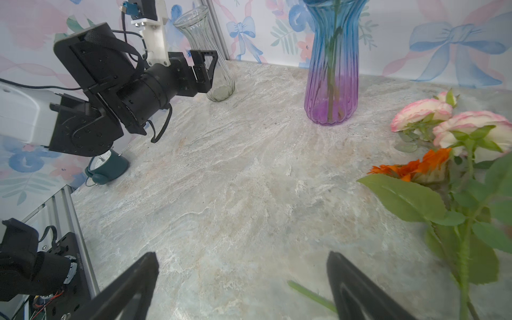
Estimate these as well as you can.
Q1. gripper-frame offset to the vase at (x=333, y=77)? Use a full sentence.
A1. The hand-frame displacement from the fingertips to the vase at (x=333, y=77) is 17.1 centimetres right, 6.7 centimetres up and 29.2 centimetres forward.

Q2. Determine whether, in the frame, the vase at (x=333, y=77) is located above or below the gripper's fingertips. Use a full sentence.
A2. The vase at (x=333, y=77) appears above the gripper's fingertips in the frame.

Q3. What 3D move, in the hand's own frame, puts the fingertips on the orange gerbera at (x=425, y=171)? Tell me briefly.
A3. Shift 23.6 centimetres right, 2.7 centimetres down and 13.3 centimetres forward.

